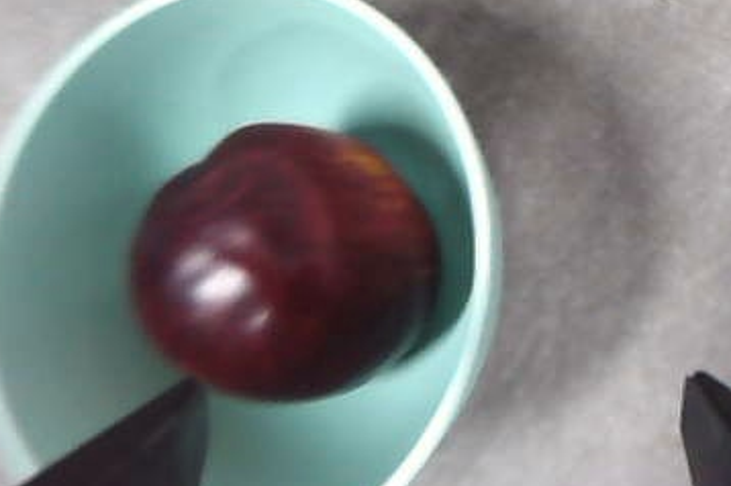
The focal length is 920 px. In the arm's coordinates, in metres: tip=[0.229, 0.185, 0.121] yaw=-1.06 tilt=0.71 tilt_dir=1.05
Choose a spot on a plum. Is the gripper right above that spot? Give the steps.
Plum: pixel (286, 264)
Going straight down, the gripper lands at: (608, 403)
Error right in the picture ≈ -0.045 m
Error up in the picture ≈ 0.024 m
Picture right, in the arm's axes = (cos(yaw), sin(yaw)) = (cos(-1.06), sin(-1.06)) = (0.489, -0.872)
Picture up, in the arm's axes = (-sin(yaw), cos(yaw)) = (0.872, 0.489)
Move = error right * picture right + error up * picture up = -0.045 * (0.489, -0.872) + 0.024 * (0.872, 0.489) = (-0.001, 0.051) m
New position = tip + move = (0.229, 0.185) + (-0.001, 0.051) = (0.228, 0.236) m
Distance to move = sqrt((-0.001)^2 + 0.051^2) = 0.051 m
Lined up (within 0.02 m)? 0.051 >= 0.02, so no
